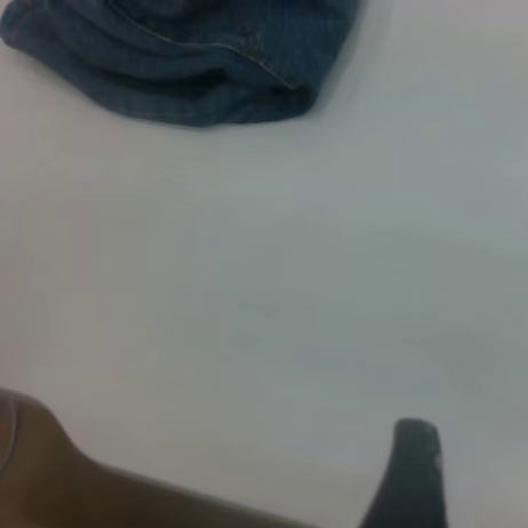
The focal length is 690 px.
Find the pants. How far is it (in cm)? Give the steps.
Location: (172, 57)
Endpoints: (42, 63), (334, 63)
Span in the image = 334 - 42 = 292 px
Physical span ~ 22.0 cm
Distance from the camera = focal length * physical span / span in the image = 690 * 22.0 / 292 = 52.0 cm
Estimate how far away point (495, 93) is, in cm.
52.2
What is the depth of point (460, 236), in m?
0.462
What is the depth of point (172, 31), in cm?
50.0
